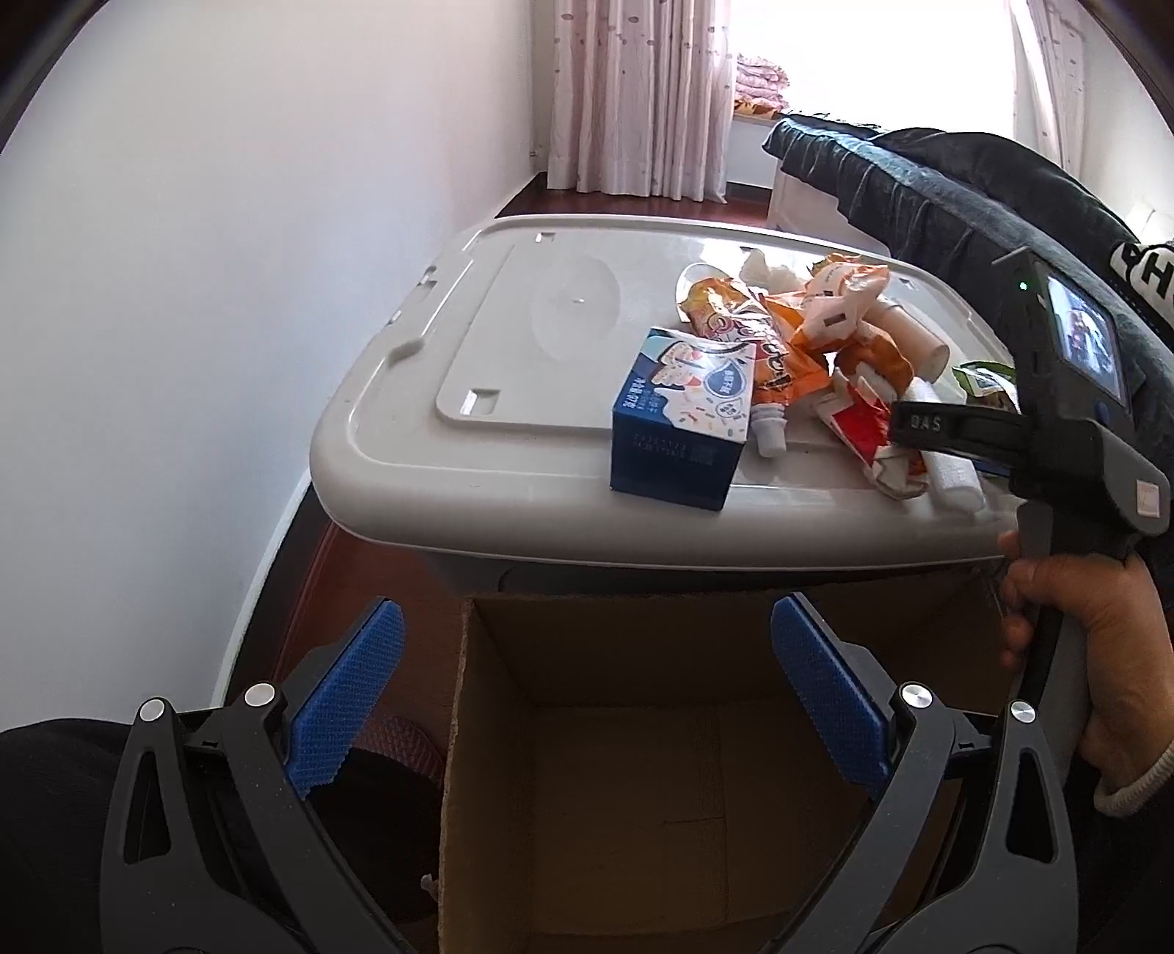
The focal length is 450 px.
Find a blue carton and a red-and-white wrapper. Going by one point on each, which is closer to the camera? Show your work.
Blue carton: pixel (682, 419), depth ≈ 16.7 cm
Red-and-white wrapper: pixel (866, 434), depth ≈ 21.4 cm
Compare the depths: 16.7 < 21.4
Closer to the camera: blue carton
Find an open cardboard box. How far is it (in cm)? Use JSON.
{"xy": [660, 771], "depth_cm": 39.8}
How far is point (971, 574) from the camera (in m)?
0.229
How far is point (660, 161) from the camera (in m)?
1.610
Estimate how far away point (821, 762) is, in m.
0.386
